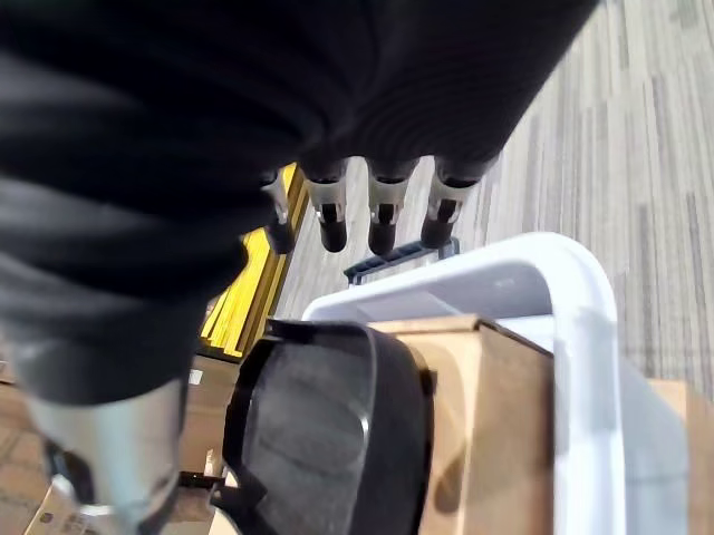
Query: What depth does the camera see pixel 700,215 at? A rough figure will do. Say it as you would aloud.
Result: fifty-four centimetres
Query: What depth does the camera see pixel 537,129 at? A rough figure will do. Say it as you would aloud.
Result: eighty-three centimetres
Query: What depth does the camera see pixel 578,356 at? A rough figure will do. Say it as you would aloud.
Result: seventeen centimetres
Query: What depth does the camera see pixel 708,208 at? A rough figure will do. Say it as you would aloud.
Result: fifty-three centimetres
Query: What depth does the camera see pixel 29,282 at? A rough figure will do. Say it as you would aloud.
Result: five centimetres
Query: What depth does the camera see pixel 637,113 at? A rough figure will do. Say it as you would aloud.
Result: sixty-six centimetres
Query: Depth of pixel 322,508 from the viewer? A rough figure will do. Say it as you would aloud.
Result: nineteen centimetres
